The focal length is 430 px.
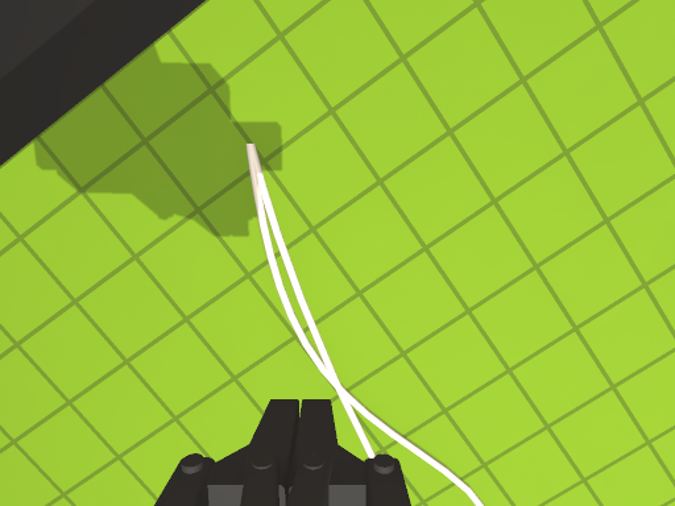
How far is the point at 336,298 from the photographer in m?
0.24

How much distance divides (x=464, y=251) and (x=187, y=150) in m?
0.16

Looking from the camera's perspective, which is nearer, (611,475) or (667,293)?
(667,293)

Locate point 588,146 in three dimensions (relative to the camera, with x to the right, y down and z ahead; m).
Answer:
(0.133, -0.056, 0.228)

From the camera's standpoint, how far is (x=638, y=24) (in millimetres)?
217

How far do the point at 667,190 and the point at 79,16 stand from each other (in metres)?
1.30

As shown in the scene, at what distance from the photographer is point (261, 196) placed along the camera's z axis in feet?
0.75

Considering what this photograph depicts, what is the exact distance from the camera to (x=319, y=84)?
0.22 meters

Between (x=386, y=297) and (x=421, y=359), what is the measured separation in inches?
1.68

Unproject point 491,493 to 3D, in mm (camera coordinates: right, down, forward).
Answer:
(95, 149, 267)

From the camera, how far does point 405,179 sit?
231 mm

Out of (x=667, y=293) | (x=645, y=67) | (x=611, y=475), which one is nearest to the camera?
(x=645, y=67)

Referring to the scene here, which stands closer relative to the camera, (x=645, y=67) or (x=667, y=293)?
(x=645, y=67)

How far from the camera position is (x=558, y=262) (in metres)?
0.24

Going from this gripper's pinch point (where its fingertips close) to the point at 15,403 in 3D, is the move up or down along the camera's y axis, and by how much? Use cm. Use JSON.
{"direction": "down", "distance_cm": 3.8}

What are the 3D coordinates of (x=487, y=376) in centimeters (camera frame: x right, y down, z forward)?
(8.8, 7.2, 25.3)

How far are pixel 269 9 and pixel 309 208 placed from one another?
0.10m

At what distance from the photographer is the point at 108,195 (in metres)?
0.23

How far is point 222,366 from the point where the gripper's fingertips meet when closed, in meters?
0.14

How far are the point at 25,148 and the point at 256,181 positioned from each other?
12.3cm

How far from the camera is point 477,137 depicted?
227 millimetres

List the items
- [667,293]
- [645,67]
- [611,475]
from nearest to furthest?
[645,67]
[667,293]
[611,475]

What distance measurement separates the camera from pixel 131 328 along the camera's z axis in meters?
0.25

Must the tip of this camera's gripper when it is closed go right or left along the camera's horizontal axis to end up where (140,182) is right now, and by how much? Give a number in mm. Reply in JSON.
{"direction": "left", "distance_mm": 95}

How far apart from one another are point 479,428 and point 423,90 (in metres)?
0.20

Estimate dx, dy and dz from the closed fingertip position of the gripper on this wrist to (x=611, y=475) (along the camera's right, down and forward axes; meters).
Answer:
(0.179, 0.085, 0.140)

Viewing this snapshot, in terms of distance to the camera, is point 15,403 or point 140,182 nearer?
point 140,182
